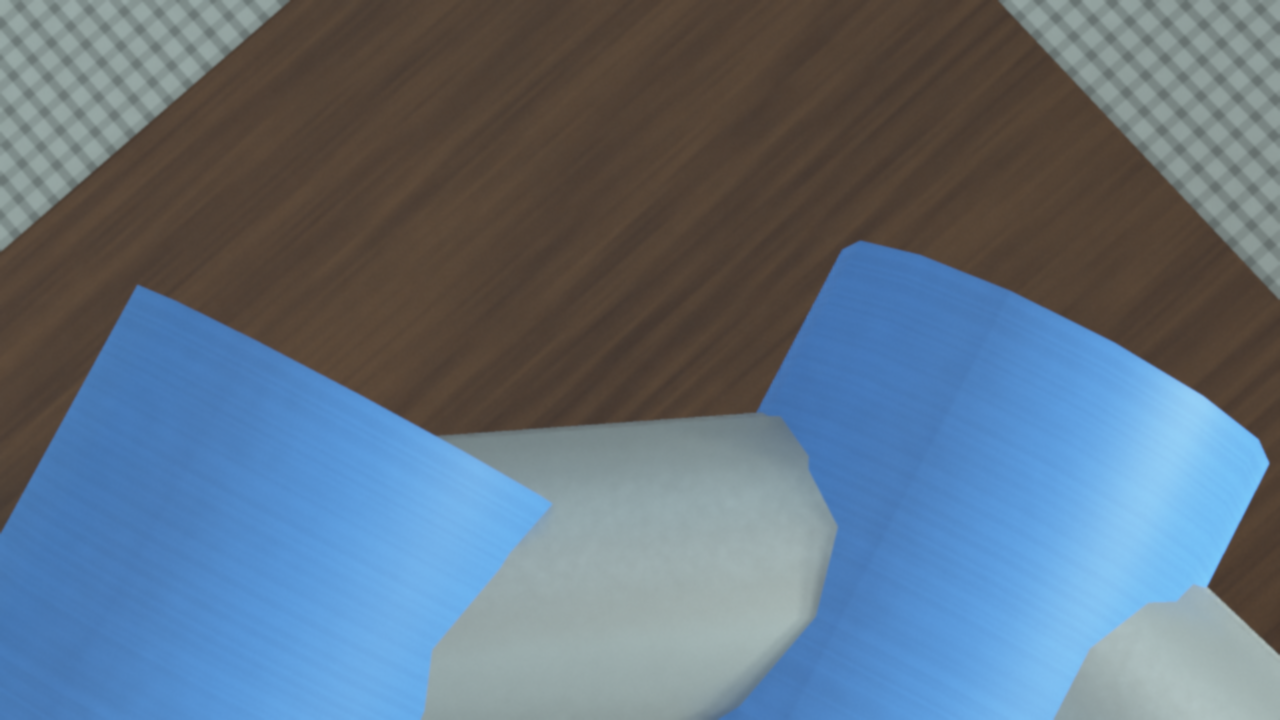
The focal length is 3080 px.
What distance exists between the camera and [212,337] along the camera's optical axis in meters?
0.600

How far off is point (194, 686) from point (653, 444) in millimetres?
112

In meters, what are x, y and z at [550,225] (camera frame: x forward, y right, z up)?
(1.055, -0.031, 0.046)

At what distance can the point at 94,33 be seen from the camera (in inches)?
67.29

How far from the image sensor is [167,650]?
1.927 ft

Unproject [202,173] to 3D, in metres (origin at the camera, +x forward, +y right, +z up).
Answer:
(1.068, -0.152, 0.065)

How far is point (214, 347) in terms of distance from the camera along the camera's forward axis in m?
0.599

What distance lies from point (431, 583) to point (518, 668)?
1.02 inches

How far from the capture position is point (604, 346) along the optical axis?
1047 mm

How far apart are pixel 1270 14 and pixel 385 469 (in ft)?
3.768

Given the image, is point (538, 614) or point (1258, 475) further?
point (1258, 475)

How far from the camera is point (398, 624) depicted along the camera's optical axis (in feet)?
1.966

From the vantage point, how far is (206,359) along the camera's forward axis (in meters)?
0.599

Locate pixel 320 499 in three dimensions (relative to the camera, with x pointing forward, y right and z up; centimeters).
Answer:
(59.0, -6.1, -2.7)

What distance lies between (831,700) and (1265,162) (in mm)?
1082

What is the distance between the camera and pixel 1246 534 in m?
1.019

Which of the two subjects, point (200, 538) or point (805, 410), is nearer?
point (200, 538)

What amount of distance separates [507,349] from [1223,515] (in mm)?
438

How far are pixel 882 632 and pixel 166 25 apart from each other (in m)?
1.157

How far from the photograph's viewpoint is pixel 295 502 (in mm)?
589
